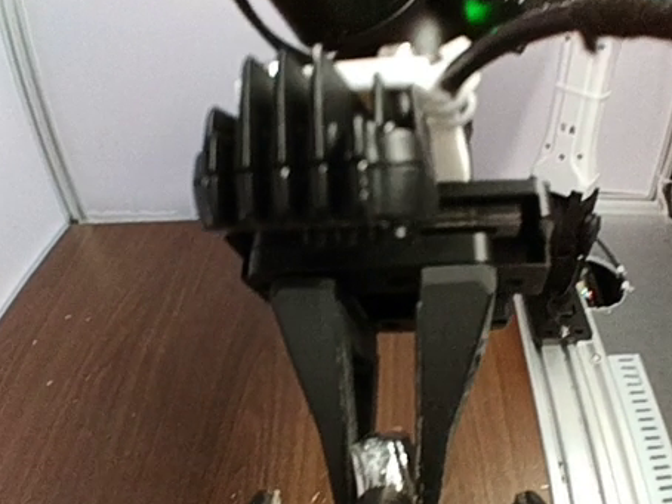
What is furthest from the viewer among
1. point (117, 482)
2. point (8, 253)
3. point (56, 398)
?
point (8, 253)

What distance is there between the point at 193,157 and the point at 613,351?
644 mm

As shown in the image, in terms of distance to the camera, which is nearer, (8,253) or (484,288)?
(484,288)

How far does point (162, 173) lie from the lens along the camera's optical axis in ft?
2.556

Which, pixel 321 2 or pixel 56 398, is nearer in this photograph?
pixel 321 2

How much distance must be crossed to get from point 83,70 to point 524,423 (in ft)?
2.528

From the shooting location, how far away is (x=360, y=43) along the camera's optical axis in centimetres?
16.0

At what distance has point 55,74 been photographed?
27.22 inches

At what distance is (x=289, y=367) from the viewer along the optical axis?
513 mm

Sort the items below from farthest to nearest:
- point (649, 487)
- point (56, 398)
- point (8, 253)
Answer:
point (8, 253) → point (56, 398) → point (649, 487)

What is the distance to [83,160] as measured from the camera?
78.3 centimetres

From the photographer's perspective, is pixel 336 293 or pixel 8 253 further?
pixel 8 253

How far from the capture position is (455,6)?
6.83 inches

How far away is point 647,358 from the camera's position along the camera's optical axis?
1.497ft

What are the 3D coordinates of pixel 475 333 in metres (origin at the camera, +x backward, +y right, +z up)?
(-0.125, 0.036, -0.021)

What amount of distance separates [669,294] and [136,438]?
0.636 m

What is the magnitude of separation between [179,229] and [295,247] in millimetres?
643

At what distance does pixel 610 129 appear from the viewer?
64.6 centimetres

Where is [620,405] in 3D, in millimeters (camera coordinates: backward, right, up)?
(-418, 277, -153)

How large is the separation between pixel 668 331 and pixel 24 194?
94.8 centimetres

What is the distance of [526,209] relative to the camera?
0.450 feet

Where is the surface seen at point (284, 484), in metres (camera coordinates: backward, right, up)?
(-0.406, -0.048, -0.203)

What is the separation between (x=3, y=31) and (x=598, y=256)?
0.943 meters
